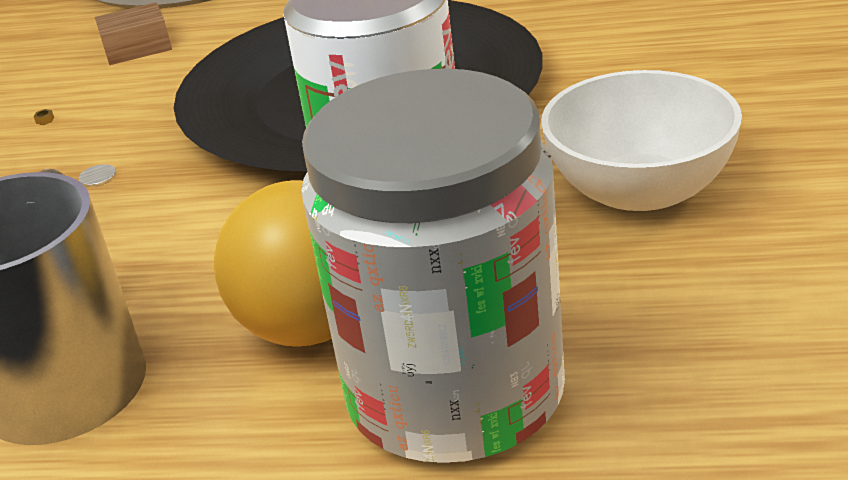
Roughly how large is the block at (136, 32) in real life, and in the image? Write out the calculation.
Actual size ≈ 4.0 cm
Edge pixels: (102, 41), (165, 25)
Size in the image = √((165 - 102)² + (41 - 25)²) = 65 px
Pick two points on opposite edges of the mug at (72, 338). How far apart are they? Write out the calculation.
Actual size ≈ 10.0 cm
Edge pixels: (72, 437), (73, 178)
Size in the image = √((73 - 72)² + (437 - 178)²) = 259 px
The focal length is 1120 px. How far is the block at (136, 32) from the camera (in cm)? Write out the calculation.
Depth = focal length · actual size / size in the image = 1120 · 4.0 / 65 = 68.9 cm
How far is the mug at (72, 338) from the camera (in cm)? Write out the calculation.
Depth = focal length · actual size / size in the image = 1120 · 10.0 / 259 = 43.2 cm
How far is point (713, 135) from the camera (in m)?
0.524
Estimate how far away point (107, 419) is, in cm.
43.8
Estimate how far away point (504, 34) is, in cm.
65.4
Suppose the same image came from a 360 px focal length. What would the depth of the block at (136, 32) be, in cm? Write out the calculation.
Depth = focal length · actual size / size in the image = 360 · 4.0 / 65 = 22.2 cm
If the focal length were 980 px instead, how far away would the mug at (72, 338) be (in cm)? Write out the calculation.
Depth = focal length · actual size / size in the image = 980 · 10.0 / 259 = 37.8 cm
